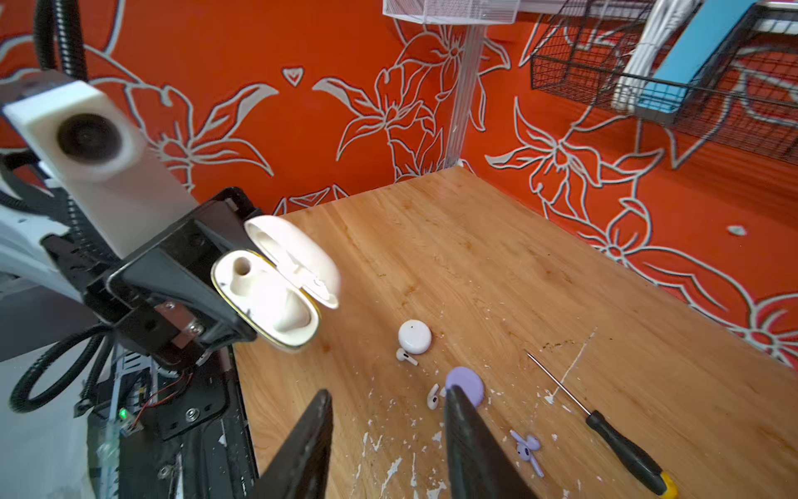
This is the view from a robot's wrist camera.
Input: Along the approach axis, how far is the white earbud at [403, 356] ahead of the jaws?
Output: 225 mm.
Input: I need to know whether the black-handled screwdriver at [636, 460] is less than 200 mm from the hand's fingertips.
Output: No.
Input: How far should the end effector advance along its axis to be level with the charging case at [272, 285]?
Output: 42 mm.
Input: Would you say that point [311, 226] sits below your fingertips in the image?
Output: No.
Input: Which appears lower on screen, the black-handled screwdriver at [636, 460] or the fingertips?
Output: The black-handled screwdriver at [636, 460].
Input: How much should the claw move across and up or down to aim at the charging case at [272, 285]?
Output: 51 mm to the left, 15 mm up.
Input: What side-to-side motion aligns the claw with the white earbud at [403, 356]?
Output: 23 mm to the right.
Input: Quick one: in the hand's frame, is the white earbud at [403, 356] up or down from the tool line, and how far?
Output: 229 mm down.
